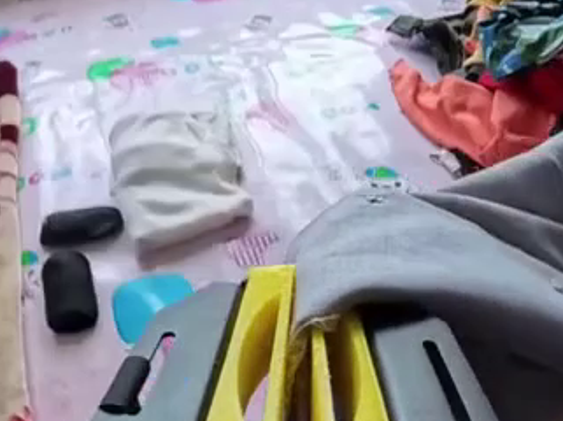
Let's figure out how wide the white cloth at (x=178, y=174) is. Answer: 25.3 centimetres.
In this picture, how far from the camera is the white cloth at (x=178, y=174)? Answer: 91.0 centimetres.
